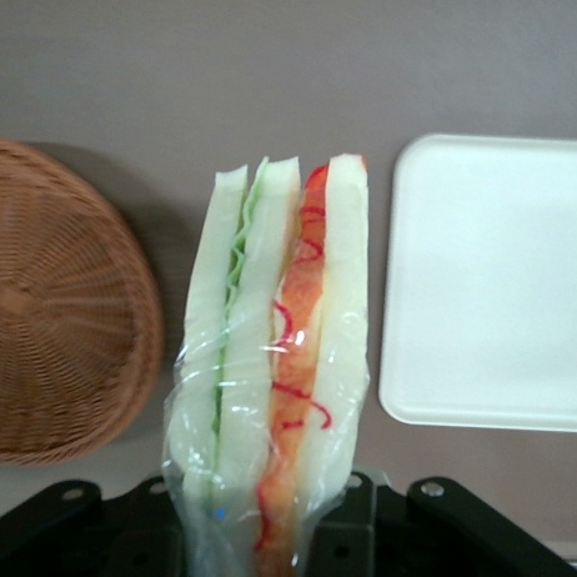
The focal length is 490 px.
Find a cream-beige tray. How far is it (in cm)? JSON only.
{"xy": [570, 285], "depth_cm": 42.5}
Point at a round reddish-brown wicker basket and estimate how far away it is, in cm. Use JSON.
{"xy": [21, 302], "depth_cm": 43.2}
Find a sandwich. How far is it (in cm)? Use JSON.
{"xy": [274, 351], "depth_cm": 10.7}
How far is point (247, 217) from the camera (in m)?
0.13
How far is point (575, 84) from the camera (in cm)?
38.0
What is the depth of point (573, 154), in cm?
39.4
